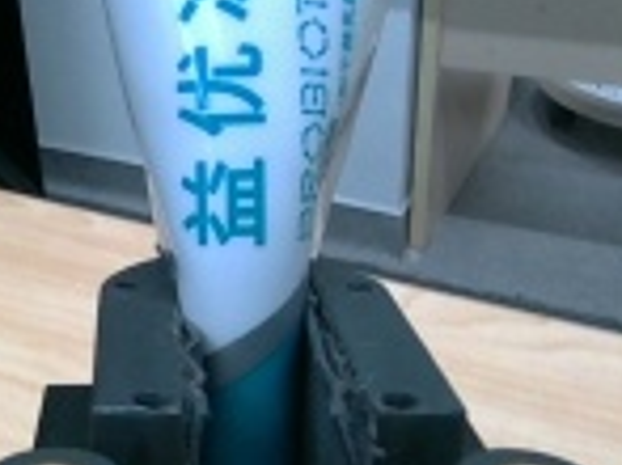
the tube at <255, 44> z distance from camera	8 centimeters.
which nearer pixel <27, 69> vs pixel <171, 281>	Pixel <171, 281>.
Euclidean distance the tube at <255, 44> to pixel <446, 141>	154 centimeters.
